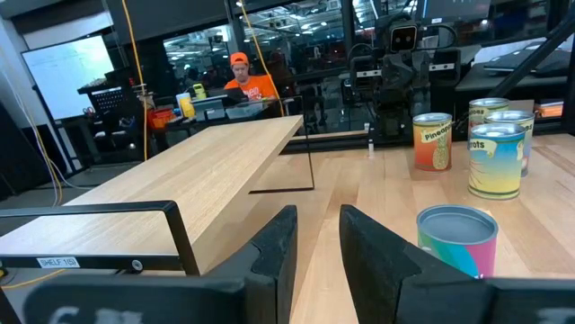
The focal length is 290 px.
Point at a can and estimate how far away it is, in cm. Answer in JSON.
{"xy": [496, 143], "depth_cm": 40.4}
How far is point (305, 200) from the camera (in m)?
0.54
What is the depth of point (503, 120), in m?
0.47
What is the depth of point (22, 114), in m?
3.81
